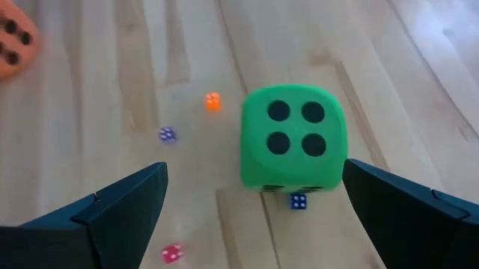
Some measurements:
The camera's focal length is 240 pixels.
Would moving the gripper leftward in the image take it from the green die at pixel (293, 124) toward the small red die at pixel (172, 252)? yes
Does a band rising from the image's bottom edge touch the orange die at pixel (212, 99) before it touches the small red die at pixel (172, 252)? no
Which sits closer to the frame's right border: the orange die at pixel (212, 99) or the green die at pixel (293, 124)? the green die
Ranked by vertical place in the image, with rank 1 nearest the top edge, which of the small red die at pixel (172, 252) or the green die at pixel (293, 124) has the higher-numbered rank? the small red die
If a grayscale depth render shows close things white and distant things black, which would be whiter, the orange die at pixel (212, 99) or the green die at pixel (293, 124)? the green die
